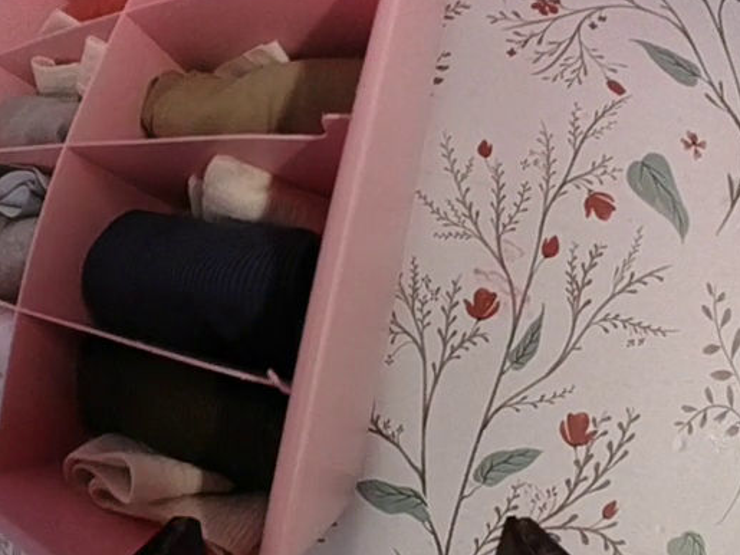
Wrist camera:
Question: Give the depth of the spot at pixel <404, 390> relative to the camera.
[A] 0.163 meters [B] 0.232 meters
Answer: A

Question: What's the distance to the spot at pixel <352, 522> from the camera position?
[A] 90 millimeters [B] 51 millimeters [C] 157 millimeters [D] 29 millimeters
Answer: C

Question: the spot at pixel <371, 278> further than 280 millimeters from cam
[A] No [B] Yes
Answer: A

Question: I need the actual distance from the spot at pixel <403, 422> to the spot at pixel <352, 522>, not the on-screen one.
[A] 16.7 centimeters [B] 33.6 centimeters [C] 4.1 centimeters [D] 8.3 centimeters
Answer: C

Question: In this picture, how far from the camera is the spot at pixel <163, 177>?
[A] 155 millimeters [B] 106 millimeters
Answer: A

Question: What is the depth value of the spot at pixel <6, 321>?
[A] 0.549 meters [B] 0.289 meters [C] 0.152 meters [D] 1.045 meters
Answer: C

